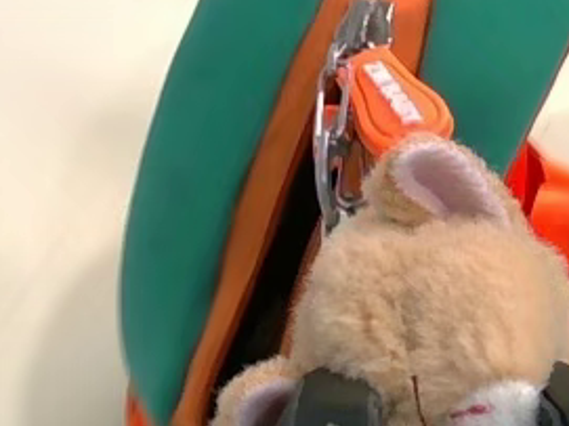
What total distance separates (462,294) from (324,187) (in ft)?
0.13

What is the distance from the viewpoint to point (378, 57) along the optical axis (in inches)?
4.78

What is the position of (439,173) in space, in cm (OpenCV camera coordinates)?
(1.9, -0.5, 9.9)

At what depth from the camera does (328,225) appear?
0.12 meters

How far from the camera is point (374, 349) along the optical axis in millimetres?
83

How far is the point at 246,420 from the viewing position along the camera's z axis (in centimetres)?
8.9

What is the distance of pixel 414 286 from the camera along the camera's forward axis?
3.41 inches

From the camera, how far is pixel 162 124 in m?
0.15

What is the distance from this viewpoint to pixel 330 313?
88 mm

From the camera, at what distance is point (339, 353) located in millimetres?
84

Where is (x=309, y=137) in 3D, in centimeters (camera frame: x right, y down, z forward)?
(0.4, -1.2, 13.8)

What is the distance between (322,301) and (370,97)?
1.47 inches

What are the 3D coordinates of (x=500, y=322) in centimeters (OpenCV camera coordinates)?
(2.2, 1.1, 8.1)

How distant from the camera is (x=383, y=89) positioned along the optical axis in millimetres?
117
